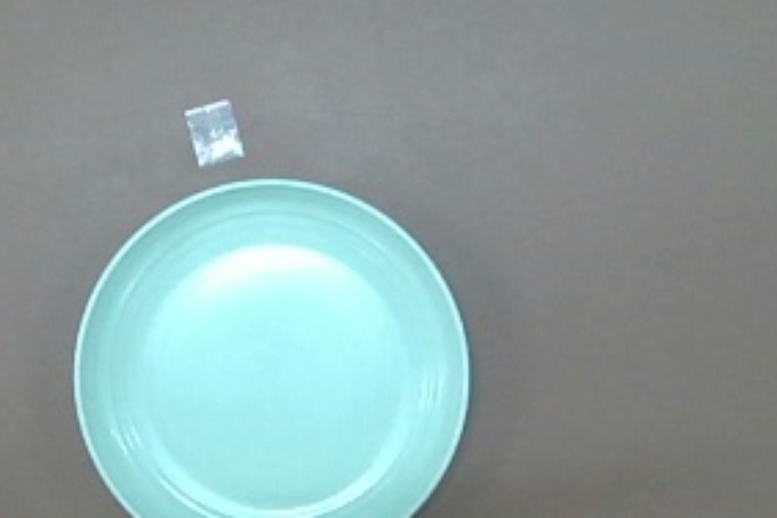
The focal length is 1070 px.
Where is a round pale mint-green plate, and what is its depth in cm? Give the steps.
Pixel: (271, 367)
Endpoints: (75, 376), (467, 376)
Size in the image = 467 - 75 = 392 px
Real size ≈ 19.6 cm
Distance from the camera = focal length * real size / size in the image = 1070 * 19.6 / 392 = 53.5 cm
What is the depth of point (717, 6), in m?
0.528
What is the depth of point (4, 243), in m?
0.554
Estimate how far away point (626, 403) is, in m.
0.550
